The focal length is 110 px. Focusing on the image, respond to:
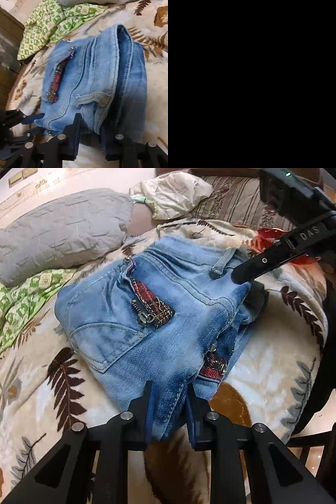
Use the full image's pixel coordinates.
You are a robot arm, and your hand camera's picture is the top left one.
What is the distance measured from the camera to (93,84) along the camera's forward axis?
5.09 inches

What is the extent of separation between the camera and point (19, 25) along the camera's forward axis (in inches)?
39.38

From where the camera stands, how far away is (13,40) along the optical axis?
0.98 meters

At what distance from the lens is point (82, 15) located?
0.47 meters

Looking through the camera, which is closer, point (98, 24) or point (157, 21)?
point (157, 21)

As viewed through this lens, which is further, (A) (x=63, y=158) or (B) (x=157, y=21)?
(B) (x=157, y=21)

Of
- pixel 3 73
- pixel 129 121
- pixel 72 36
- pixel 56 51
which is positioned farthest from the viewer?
pixel 3 73

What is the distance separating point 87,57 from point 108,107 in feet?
0.29

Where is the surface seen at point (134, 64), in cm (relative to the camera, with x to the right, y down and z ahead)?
(7.4, -2.9, 14.6)

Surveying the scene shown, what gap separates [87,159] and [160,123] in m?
0.13

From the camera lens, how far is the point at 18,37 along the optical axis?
1025mm

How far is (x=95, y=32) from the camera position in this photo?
0.34 metres

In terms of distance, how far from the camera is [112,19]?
0.32 meters

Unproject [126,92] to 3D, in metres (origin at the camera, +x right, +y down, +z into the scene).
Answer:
(0.056, 0.011, 0.134)

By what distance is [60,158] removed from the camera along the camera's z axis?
2.42 inches

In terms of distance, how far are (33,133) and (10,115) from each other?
0.255 ft

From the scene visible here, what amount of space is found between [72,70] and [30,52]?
0.61 metres
